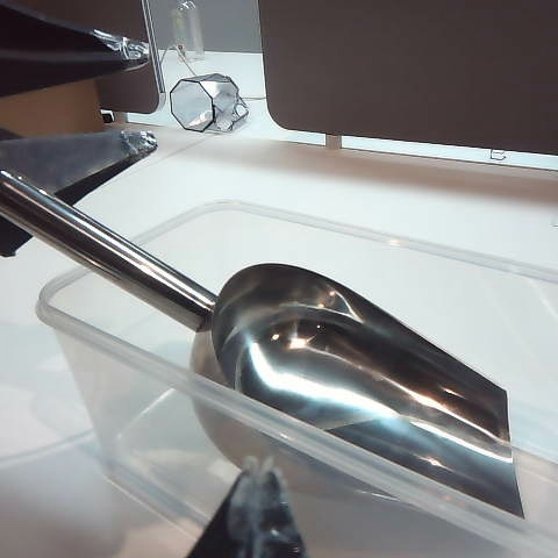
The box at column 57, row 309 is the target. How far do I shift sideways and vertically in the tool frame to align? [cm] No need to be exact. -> Go 10 centimetres left and 5 centimetres down.
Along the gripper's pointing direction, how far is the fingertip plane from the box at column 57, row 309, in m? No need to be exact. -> Looks like 0.12 metres.
